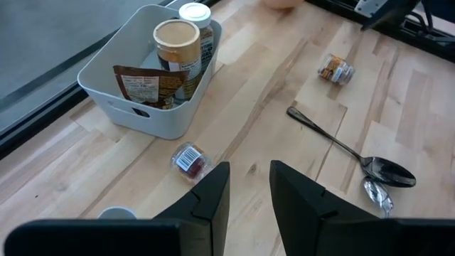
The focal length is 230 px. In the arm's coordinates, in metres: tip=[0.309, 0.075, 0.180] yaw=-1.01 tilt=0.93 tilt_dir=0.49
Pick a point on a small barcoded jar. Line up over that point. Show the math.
Small barcoded jar: at (190, 160)
Going straight down, the gripper lands at: (222, 235)
Gap right in the picture ~ -0.043 m
Gap up in the picture ~ 0.077 m
Picture right, in the arm's axes = (cos(yaw), sin(yaw)) = (cos(-1.01), sin(-1.01)) = (0.532, -0.847)
Picture up, in the arm's axes = (-sin(yaw), cos(yaw)) = (0.847, 0.532)
Move = gap right * picture right + gap up * picture up = -0.043 * (0.532, -0.847) + 0.077 * (0.847, 0.532) = (0.042, 0.077) m
Target = tip + move = (0.309, 0.075) + (0.042, 0.077) = (0.351, 0.152) m
Distance to move = sqrt(0.042**2 + 0.077**2) = 0.088 m
Already lined up (within 0.02 m)? 0.088 >= 0.02, so no
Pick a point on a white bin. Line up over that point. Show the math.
White bin: at (117, 107)
Going straight down, the gripper lands at: (222, 235)
Gap right in the picture ~ -0.137 m
Gap up in the picture ~ 0.135 m
Picture right, in the arm's axes = (cos(yaw), sin(yaw)) = (cos(-1.01), sin(-1.01)) = (0.532, -0.847)
Picture up, in the arm's axes = (-sin(yaw), cos(yaw)) = (0.847, 0.532)
Move = gap right * picture right + gap up * picture up = -0.137 * (0.532, -0.847) + 0.135 * (0.847, 0.532) = (0.041, 0.188) m
Target = tip + move = (0.309, 0.075) + (0.041, 0.188) = (0.350, 0.263) m
Distance to move = sqrt(0.041**2 + 0.188**2) = 0.192 m
Already lined up (within 0.02 m)? 0.192 >= 0.02, so no
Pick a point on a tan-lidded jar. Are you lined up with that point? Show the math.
Tan-lidded jar: at (175, 41)
Going straight down, the gripper lands at: (222, 235)
Gap right in the picture ~ -0.068 m
Gap up in the picture ~ 0.198 m
Picture right, in the arm's axes = (cos(yaw), sin(yaw)) = (cos(-1.01), sin(-1.01)) = (0.532, -0.847)
Picture up, in the arm's axes = (-sin(yaw), cos(yaw)) = (0.847, 0.532)
Move = gap right * picture right + gap up * picture up = -0.068 * (0.532, -0.847) + 0.198 * (0.847, 0.532) = (0.132, 0.163) m
Target = tip + move = (0.309, 0.075) + (0.132, 0.163) = (0.441, 0.238) m
Distance to move = sqrt(0.132**2 + 0.163**2) = 0.210 m
Lined up (within 0.02 m)? 0.210 >= 0.02, so no
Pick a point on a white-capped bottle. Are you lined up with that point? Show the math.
White-capped bottle: at (195, 13)
Going straight down, the gripper lands at: (222, 235)
Gap right in the picture ~ -0.050 m
Gap up in the picture ~ 0.266 m
Picture right, in the arm's axes = (cos(yaw), sin(yaw)) = (cos(-1.01), sin(-1.01)) = (0.532, -0.847)
Picture up, in the arm's axes = (-sin(yaw), cos(yaw)) = (0.847, 0.532)
Move = gap right * picture right + gap up * picture up = -0.050 * (0.532, -0.847) + 0.266 * (0.847, 0.532) = (0.199, 0.184) m
Target = tip + move = (0.309, 0.075) + (0.199, 0.184) = (0.508, 0.259) m
Distance to move = sqrt(0.199**2 + 0.184**2) = 0.271 m
Lined up (within 0.02 m)? 0.271 >= 0.02, so no
